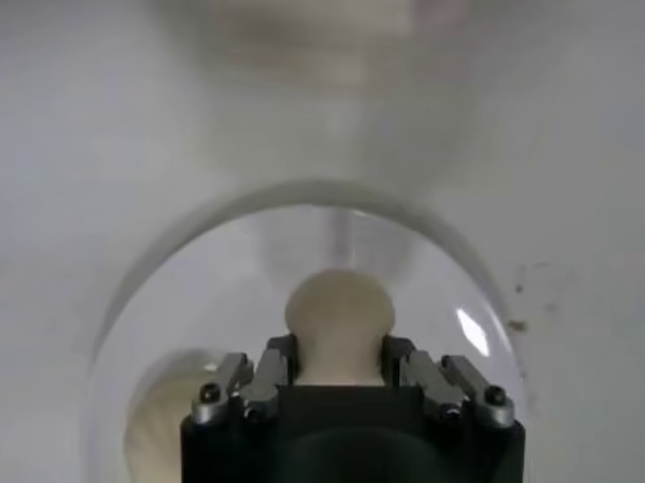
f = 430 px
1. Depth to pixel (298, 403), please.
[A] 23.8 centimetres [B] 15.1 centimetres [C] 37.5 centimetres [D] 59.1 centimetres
[B] 15.1 centimetres
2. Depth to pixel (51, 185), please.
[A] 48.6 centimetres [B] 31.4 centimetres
[B] 31.4 centimetres
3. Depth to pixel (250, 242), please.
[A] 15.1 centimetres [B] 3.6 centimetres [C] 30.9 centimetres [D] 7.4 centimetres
[C] 30.9 centimetres
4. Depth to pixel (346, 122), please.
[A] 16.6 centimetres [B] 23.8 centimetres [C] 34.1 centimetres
[C] 34.1 centimetres
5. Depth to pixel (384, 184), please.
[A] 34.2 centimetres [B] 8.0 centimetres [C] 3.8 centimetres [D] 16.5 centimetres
[A] 34.2 centimetres
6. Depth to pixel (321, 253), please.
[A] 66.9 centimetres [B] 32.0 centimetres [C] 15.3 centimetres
[B] 32.0 centimetres
